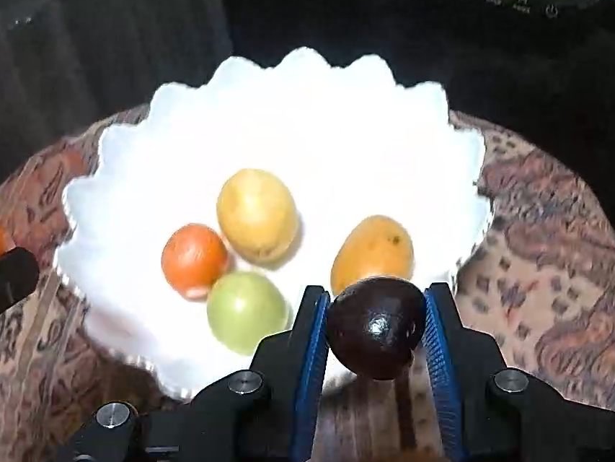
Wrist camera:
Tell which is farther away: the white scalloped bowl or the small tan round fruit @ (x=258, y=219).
the white scalloped bowl
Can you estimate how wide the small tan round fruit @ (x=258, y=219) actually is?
around 4.9 cm
